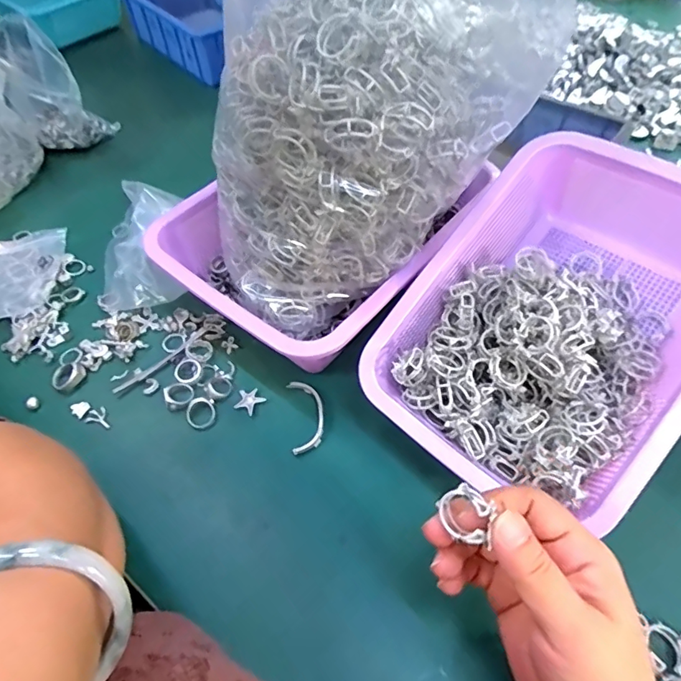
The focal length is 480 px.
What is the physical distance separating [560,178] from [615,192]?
1.70 inches

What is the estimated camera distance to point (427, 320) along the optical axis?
0.385 m

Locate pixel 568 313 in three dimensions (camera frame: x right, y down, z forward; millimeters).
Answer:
(160, -19, 342)

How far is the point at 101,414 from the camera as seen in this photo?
40.9cm

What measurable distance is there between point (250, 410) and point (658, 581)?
31.8 centimetres

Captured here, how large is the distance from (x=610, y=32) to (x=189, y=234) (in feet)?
2.083

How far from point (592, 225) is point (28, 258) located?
55.1cm

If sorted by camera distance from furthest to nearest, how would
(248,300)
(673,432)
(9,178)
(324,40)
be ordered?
(9,178)
(248,300)
(673,432)
(324,40)

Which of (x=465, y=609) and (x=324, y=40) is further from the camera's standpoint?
(x=465, y=609)

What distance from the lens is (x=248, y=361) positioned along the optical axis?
0.442 meters

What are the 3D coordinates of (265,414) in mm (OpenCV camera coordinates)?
(-63, 62, 409)

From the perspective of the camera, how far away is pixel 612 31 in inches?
25.70

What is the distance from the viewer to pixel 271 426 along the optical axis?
1.317 feet

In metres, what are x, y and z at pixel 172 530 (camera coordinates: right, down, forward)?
(-0.122, 0.137, 0.352)

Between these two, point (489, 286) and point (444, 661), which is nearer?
point (444, 661)

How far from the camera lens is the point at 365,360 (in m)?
0.363

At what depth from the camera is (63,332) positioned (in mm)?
455

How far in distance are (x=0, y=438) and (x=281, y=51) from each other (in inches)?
10.21

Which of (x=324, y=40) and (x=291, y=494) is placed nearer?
(x=324, y=40)

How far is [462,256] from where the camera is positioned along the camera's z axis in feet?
1.264

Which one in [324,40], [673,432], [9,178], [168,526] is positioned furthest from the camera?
[9,178]

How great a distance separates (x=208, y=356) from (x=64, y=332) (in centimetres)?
14.5

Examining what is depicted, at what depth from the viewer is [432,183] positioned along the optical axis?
338 mm
